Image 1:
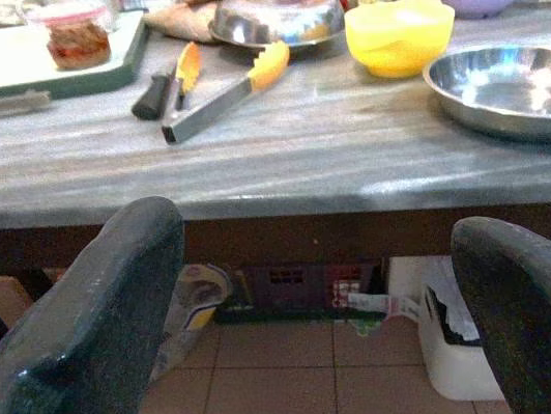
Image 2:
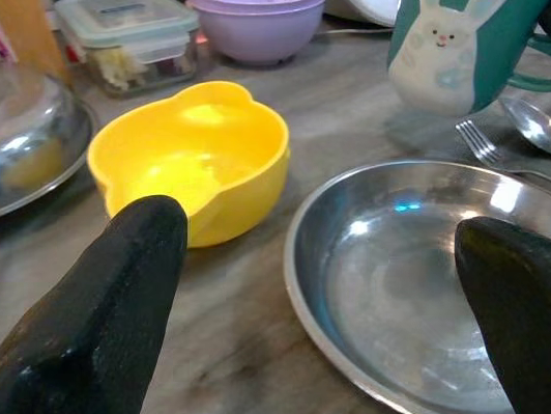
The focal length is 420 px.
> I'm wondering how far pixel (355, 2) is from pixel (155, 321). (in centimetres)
46.5 cm
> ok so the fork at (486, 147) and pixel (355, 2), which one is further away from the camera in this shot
pixel (355, 2)
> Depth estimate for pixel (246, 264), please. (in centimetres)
22.4 cm
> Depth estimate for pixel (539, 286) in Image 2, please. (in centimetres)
6.8 cm
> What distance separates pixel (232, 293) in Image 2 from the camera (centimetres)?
21.1 cm
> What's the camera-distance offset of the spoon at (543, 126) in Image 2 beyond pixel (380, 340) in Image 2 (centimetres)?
11.7 cm
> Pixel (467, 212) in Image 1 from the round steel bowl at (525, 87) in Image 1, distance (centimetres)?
14.2 cm
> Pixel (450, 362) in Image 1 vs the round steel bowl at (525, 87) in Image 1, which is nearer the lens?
the round steel bowl at (525, 87) in Image 1
